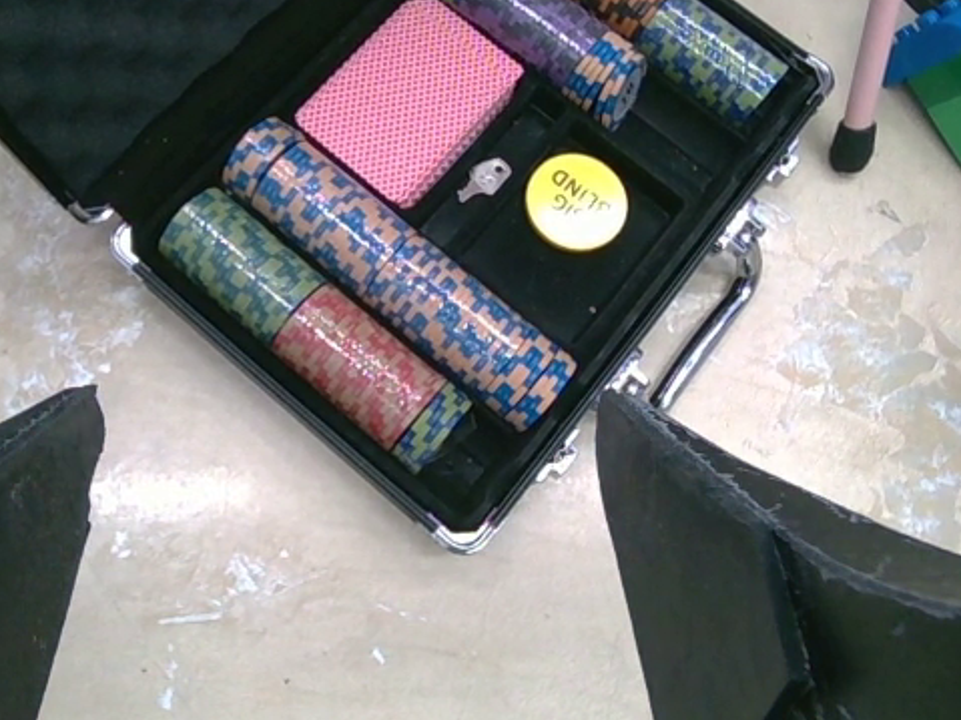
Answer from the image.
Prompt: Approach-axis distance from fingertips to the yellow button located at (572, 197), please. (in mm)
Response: 224 millimeters

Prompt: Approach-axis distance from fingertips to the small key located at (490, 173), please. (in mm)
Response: 237 millimeters

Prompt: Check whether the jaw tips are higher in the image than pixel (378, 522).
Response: yes

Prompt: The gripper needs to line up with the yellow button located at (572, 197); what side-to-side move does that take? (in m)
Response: right by 0.096 meters

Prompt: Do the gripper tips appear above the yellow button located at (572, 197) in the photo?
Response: no

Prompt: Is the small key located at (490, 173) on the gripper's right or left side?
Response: right

